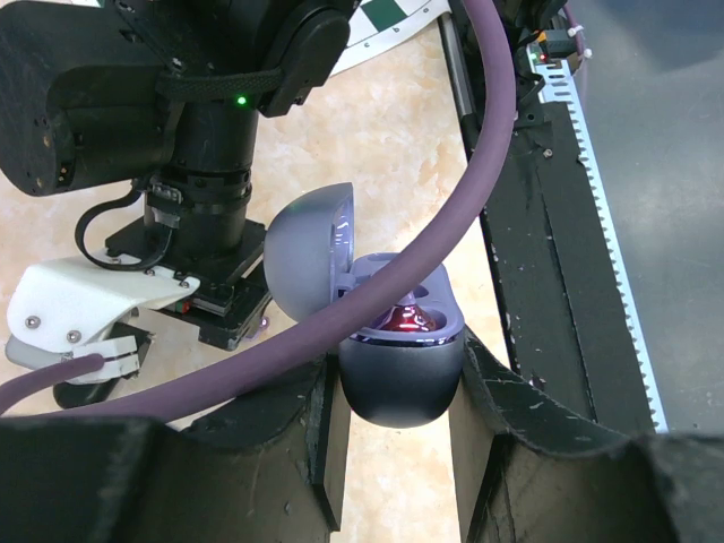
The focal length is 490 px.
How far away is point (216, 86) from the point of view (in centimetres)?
21.6

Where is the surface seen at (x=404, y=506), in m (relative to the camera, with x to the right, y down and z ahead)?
(0.035, 0.192, 0.396)

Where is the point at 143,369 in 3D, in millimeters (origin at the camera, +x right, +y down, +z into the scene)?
(-177, 79, 409)

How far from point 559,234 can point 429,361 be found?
40.8 cm

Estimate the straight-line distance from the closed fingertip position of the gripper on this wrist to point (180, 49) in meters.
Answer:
0.160

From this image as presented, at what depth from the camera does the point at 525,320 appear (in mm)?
439

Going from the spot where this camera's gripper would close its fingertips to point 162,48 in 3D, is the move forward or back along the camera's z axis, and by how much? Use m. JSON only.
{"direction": "forward", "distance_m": 0.061}

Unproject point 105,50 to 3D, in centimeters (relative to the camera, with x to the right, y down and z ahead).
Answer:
(-9.7, -8.4, 19.1)

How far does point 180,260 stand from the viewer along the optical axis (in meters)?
0.282

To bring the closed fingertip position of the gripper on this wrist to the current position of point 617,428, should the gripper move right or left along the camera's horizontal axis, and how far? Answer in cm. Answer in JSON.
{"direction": "right", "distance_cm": 21.5}

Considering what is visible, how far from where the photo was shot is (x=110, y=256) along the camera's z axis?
0.903 ft

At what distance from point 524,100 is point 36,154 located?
16.46 inches

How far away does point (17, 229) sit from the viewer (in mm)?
431

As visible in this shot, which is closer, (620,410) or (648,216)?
(620,410)

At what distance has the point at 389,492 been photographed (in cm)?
39.8

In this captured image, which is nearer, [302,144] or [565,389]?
[565,389]

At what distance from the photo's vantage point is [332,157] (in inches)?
18.38

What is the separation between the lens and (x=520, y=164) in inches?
18.69

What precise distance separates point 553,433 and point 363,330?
4.0 cm

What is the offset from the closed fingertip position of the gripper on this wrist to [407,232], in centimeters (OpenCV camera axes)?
(3.2, -5.6, 30.5)

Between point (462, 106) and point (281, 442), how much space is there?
1.557ft

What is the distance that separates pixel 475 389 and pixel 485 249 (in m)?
0.375

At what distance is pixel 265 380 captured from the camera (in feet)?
0.314

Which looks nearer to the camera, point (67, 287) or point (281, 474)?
point (281, 474)

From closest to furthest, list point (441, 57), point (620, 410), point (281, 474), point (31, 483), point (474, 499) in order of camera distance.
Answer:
point (31, 483), point (281, 474), point (474, 499), point (620, 410), point (441, 57)

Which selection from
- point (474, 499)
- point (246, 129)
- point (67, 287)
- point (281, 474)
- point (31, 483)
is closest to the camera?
point (31, 483)

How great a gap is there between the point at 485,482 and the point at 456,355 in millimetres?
25
